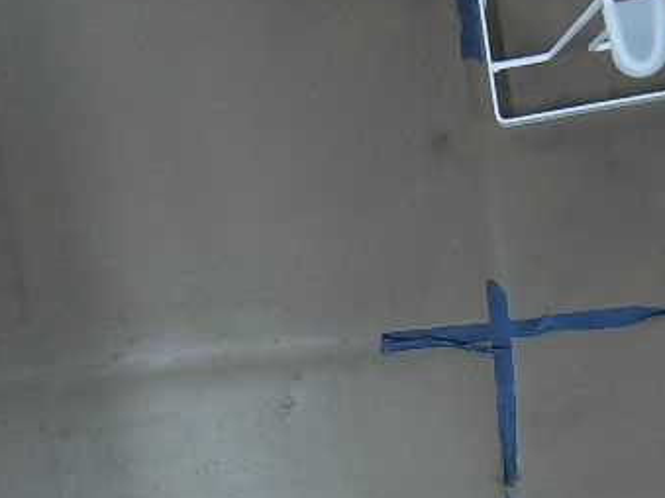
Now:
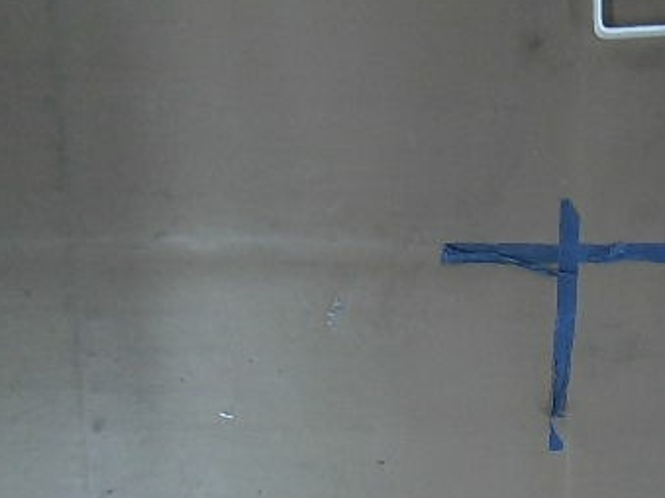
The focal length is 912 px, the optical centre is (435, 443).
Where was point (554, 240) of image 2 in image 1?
[484, 319]
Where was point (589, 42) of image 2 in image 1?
[492, 132]
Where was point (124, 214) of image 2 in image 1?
[85, 341]
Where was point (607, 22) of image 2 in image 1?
[505, 112]
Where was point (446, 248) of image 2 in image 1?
[383, 338]
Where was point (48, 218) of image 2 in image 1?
[17, 352]
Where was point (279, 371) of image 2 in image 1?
[243, 469]
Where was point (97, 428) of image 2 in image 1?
out of view
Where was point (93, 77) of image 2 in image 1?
[43, 220]
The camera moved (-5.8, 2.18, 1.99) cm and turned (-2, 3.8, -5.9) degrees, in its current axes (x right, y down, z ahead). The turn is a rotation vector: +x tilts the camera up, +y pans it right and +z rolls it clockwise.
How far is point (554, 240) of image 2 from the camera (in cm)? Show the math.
Same point in image 1: (484, 319)
Lens distortion: small
Corrected for the turn = (484, 319) rotated by (2, -3.8, 5.9) degrees = (438, 289)
Disparity in x = 438 − 554 = -116 px
Pixels from centre = 438 − 435 = 3 px
Depth = (focal length × move right − pixels from centre × move ahead) / disparity = (912 × (-5.8) − 3 × 1.99) / (-116) = (-5289.6 − 5.97) / (-116) = -5295.57 / (-116) = 45.7 cm
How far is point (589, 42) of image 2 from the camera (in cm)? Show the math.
Same point in image 1: (492, 132)
Lens distortion: small
Corrected for the turn = (492, 132) rotated by (2, -3.8, 5.9) degrees = (465, 102)
Disparity in x = 465 − 589 = -124 px
Pixels from centre = 465 − 435 = 30 px
Depth = (focal length × move right − pixels from centre × move ahead) / disparity = (912 × (-5.8) − 30 × 1.99) / (-124) = (-5289.6 − 59.7) / (-124) = -5349.3 / (-124) = 43.1 cm
